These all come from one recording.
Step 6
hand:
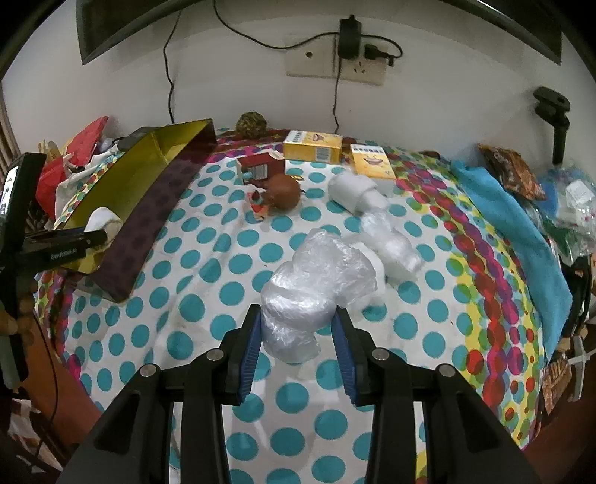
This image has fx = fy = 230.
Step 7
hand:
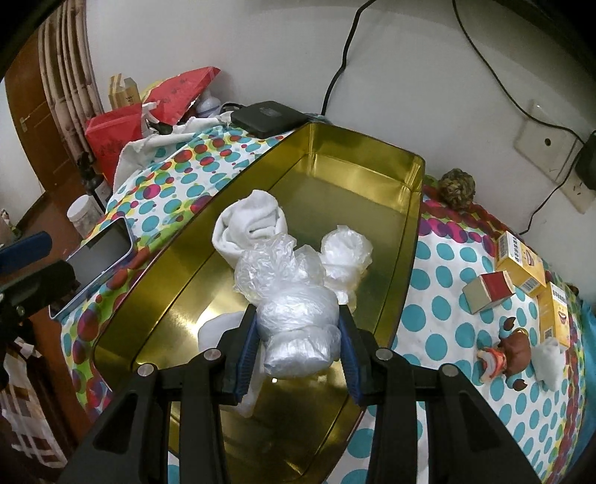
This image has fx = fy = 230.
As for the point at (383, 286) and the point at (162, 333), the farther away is the point at (383, 286).
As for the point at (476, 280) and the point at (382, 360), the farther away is the point at (476, 280).
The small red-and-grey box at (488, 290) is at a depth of 14.8 centimetres.
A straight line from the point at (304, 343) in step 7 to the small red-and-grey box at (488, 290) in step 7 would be 17.7 centimetres long.
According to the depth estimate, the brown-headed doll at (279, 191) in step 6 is 23.5 centimetres from the camera.
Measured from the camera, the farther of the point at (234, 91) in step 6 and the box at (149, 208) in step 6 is the point at (234, 91) in step 6.
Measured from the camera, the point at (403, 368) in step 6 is 6.5 centimetres away.
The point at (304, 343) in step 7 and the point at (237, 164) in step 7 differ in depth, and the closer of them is the point at (304, 343) in step 7.
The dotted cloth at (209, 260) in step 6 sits 21.0 centimetres from the camera.
